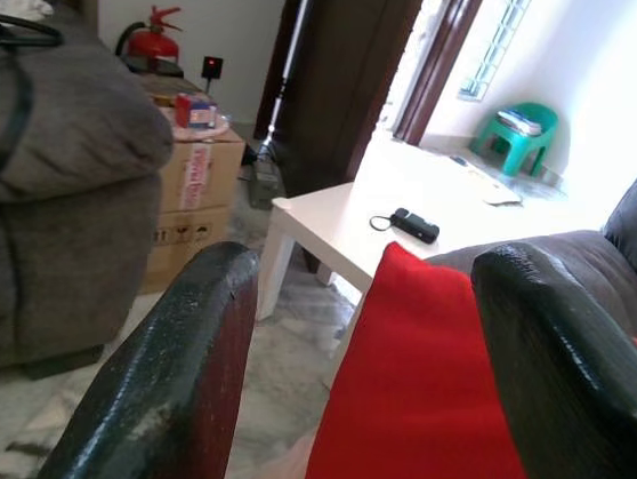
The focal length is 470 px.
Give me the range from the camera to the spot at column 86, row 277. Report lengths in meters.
0.80 meters

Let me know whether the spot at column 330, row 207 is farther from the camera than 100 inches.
no

